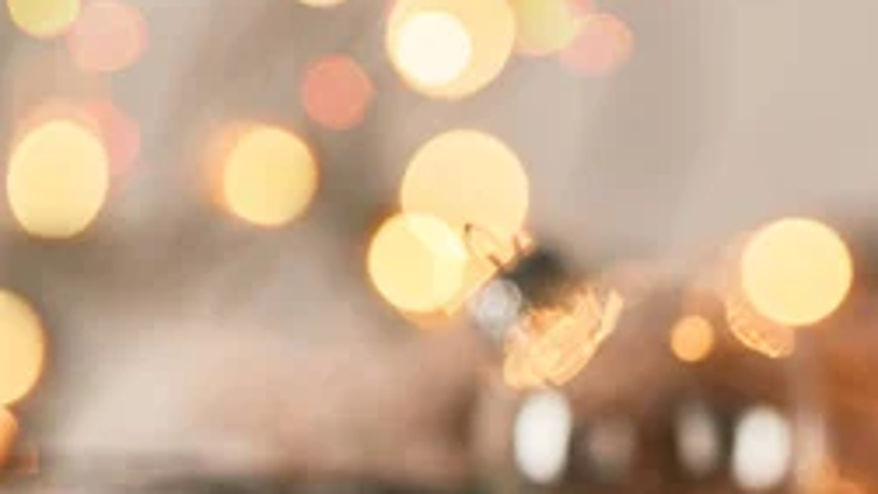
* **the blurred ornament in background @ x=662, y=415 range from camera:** 56.8 cm
